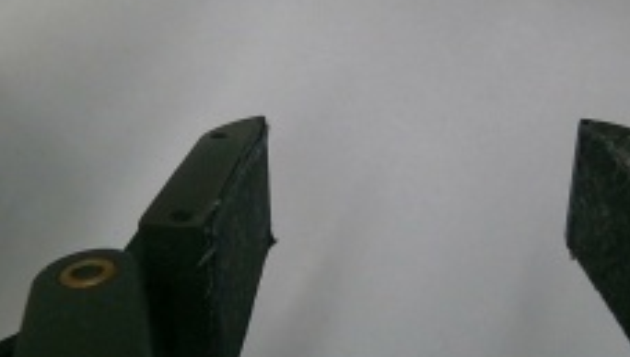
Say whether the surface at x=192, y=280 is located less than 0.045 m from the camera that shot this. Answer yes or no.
No

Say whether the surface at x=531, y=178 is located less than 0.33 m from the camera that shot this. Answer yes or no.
Yes

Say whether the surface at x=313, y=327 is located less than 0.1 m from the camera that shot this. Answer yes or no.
No

